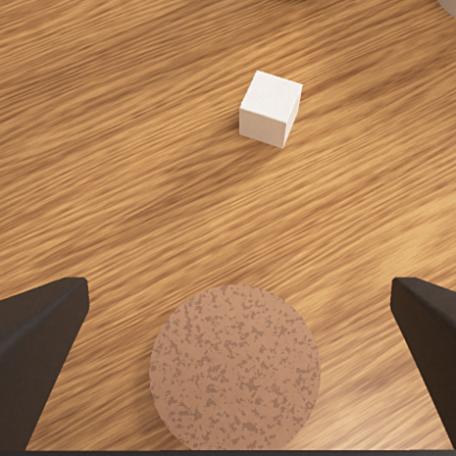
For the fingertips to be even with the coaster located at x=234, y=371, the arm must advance 12.9 cm.
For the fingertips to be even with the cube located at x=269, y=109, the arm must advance 20.2 cm.
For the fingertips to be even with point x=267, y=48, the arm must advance 26.8 cm.
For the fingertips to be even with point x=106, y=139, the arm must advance 22.2 cm.
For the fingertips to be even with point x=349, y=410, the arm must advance 12.1 cm.
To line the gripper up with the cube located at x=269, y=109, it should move 1.7 cm to the right and 2.2 cm up.
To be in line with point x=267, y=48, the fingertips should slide 1.8 cm to the right.
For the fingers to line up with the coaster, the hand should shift 0.3 cm to the left.
